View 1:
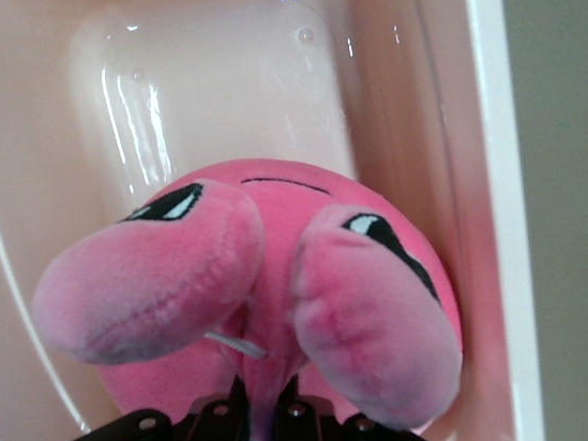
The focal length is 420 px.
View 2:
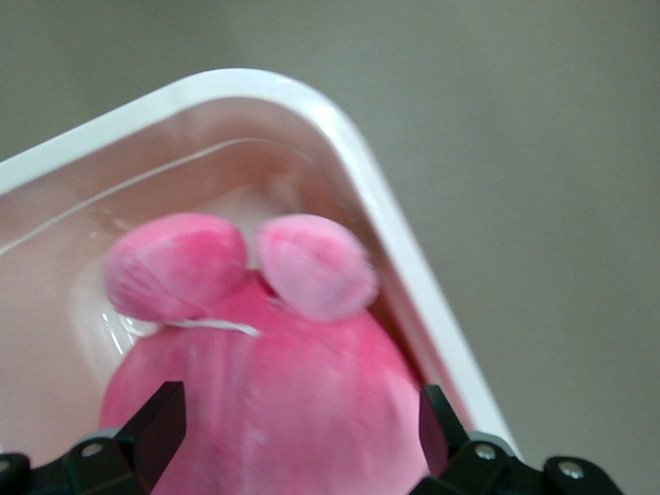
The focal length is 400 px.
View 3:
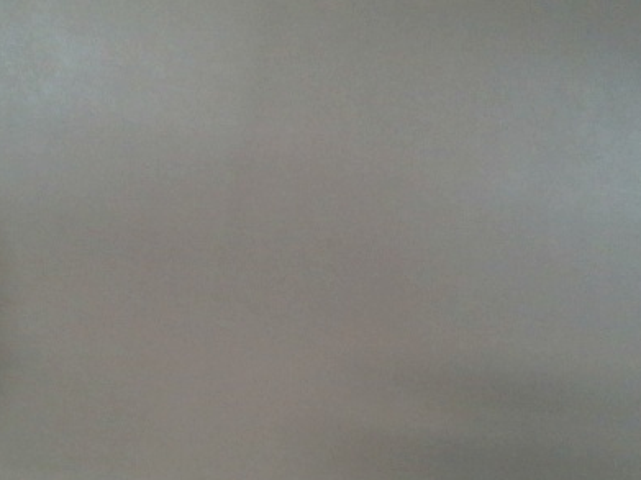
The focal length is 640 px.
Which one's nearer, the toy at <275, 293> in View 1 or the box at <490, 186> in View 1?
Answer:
toy
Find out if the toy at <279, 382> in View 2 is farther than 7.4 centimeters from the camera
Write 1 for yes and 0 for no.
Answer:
1
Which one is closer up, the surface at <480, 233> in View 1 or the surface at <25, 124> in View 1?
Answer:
surface at <480, 233> in View 1
